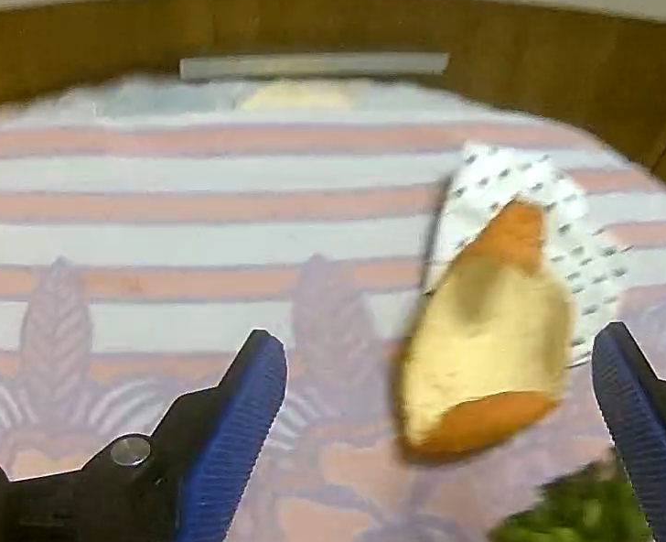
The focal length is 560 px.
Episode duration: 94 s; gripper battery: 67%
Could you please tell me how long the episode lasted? 94 s
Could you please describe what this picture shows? A gripper with two blue-padded fingers is held over a striped and floral cloth, near an orange and pale yellow object, a piece of white patterned material and something green and leafy.
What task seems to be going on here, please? Possibly picking up items from a table
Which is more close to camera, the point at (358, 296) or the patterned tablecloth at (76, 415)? patterned tablecloth at (76, 415)
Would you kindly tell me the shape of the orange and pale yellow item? Elongated, narrower at the top
